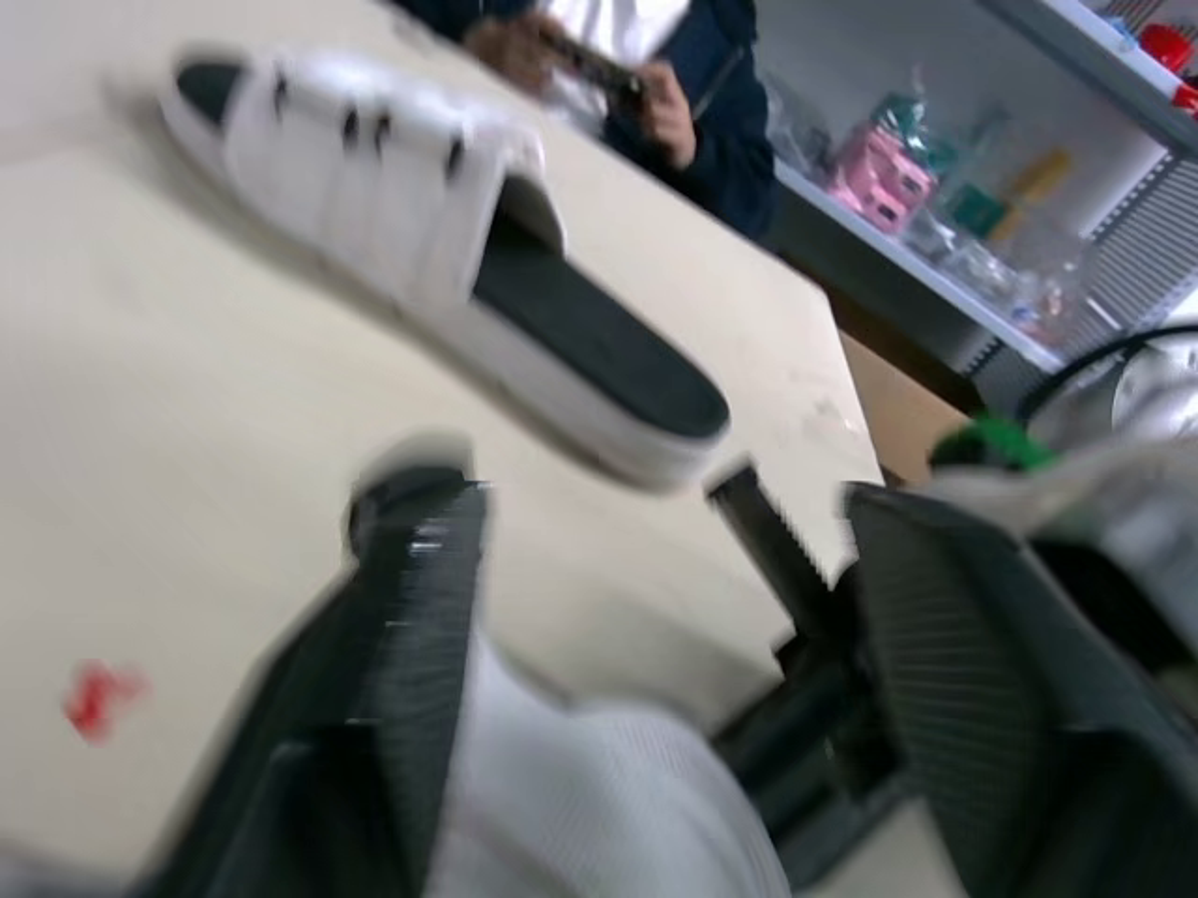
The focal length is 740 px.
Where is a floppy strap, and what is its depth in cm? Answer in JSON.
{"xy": [384, 169], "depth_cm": 25.4}
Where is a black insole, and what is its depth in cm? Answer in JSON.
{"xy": [530, 285], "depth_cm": 30.5}
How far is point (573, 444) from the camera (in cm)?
28.7
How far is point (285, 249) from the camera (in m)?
0.280
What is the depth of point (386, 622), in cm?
6.8
